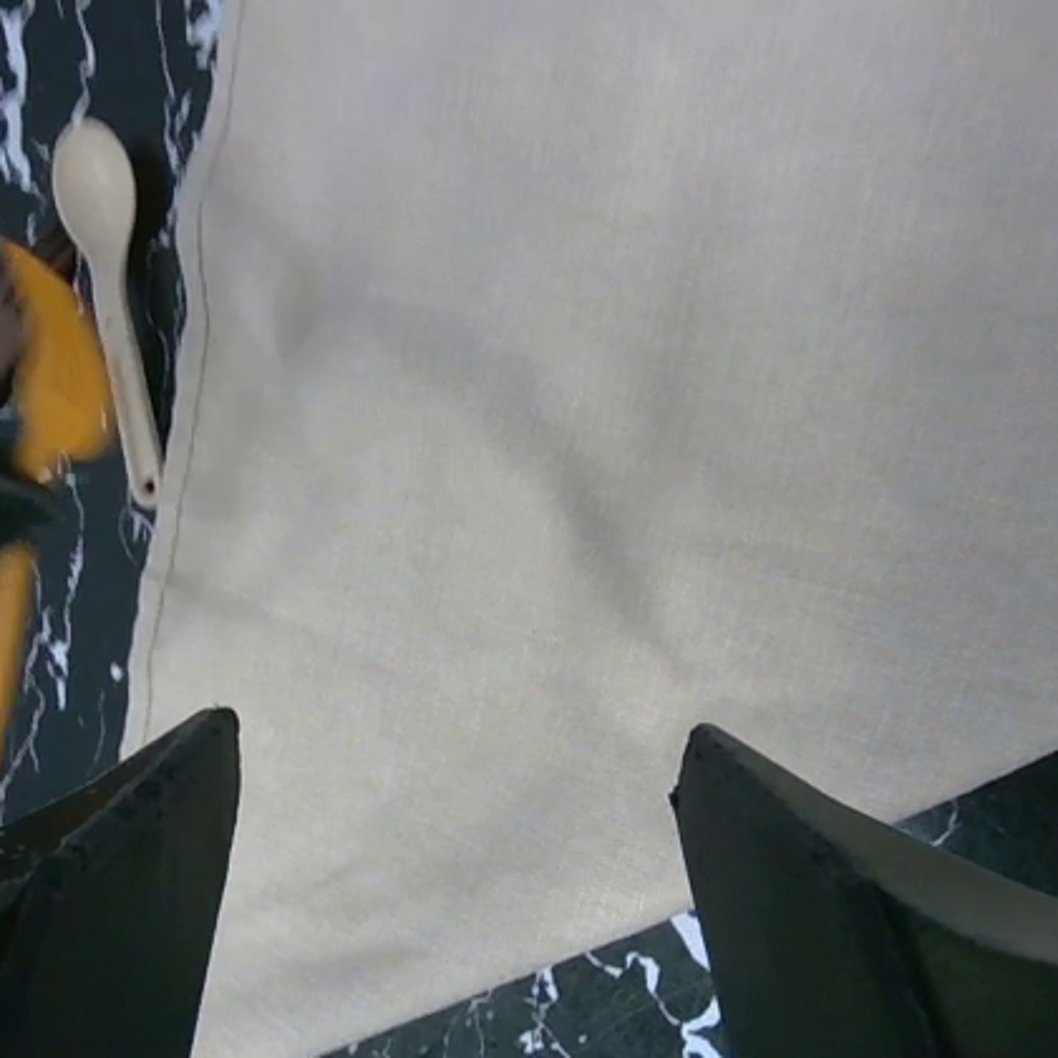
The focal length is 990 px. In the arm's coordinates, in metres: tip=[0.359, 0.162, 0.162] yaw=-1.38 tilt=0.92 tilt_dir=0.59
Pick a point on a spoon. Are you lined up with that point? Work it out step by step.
Spoon: at (91, 177)
Spot straight below the gripper: (686, 659)
Offset right in the picture ≈ -0.214 m
Offset up in the picture ≈ 0.171 m
Picture right, in the arm's axes = (cos(yaw), sin(yaw)) = (cos(-1.38), sin(-1.38)) = (0.190, -0.982)
Picture up, in the arm's axes = (-sin(yaw), cos(yaw)) = (0.982, 0.190)
Move = offset right × picture right + offset up × picture up = -0.214 × (0.190, -0.982) + 0.171 × (0.982, 0.190) = (0.127, 0.243) m
Goal = tip + move = (0.359, 0.162) + (0.127, 0.243) = (0.486, 0.405) m
Distance to move = √(0.127² + 0.243²) = 0.274 m
Lined up (within 0.02 m)? 0.274 ≥ 0.02, so no
